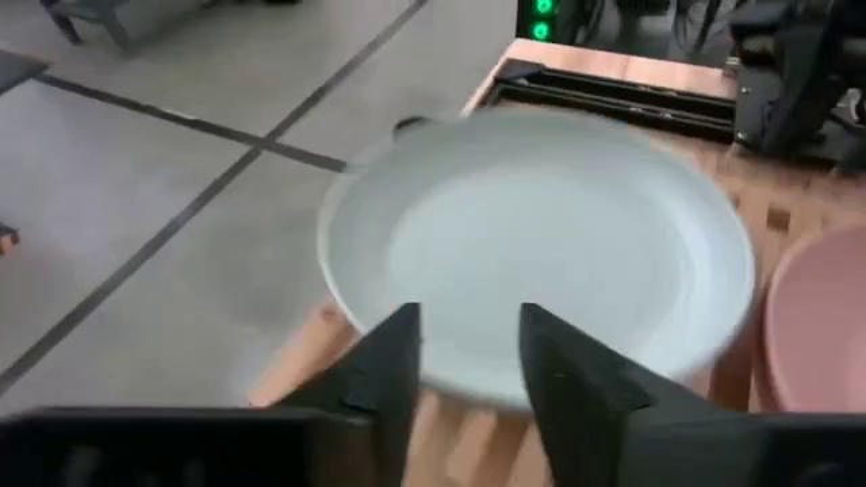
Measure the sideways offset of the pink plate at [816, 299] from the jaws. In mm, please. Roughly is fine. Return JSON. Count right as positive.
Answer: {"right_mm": 167}
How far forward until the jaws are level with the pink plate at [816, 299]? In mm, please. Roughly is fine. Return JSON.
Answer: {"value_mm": 86}
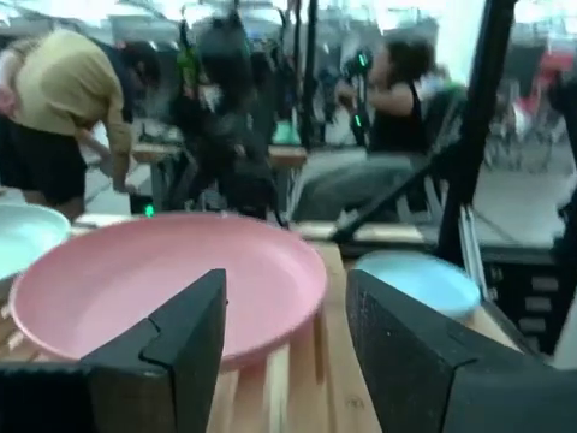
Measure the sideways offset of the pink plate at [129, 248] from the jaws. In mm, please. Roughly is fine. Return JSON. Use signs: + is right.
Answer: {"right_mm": -102}
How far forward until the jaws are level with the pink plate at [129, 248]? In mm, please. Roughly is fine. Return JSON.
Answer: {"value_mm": 160}
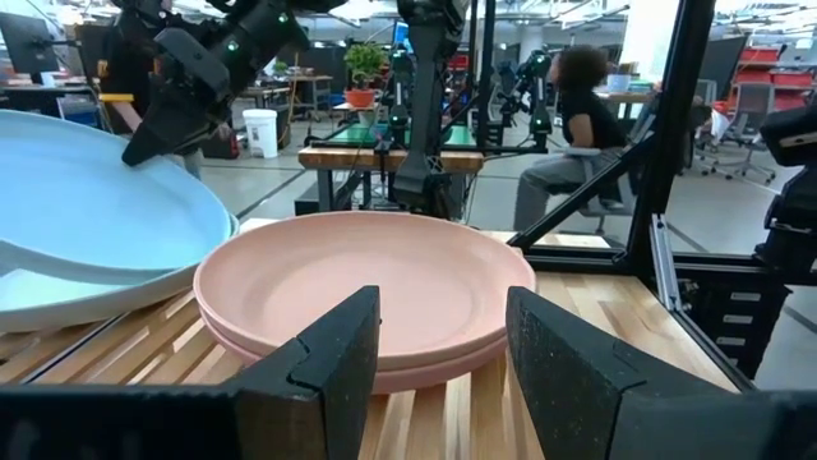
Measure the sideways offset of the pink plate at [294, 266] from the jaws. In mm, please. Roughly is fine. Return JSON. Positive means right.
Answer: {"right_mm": -87}
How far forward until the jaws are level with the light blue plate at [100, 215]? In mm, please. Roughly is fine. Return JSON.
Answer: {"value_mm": 216}
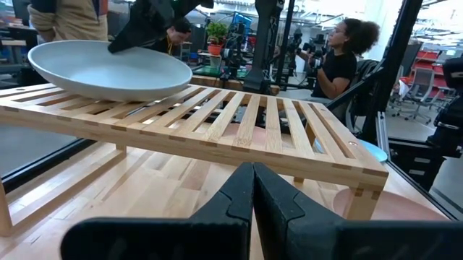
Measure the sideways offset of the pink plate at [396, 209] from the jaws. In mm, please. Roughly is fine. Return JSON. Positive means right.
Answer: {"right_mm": 278}
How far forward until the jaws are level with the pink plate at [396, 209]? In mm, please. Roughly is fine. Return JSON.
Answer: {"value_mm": 244}
